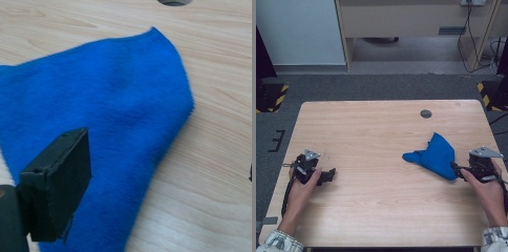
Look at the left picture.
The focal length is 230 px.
Out of the spot at (71, 91) and the blue cloth located at (103, 121), which is closer in?
=> the blue cloth located at (103, 121)
Which is farther from the spot the photo was taken from, the spot at (58, 43) or the spot at (48, 162)?
=> the spot at (58, 43)
Compared with the spot at (50, 33), is the spot at (45, 71) farther from the camera? Reply YES or NO.
=> NO
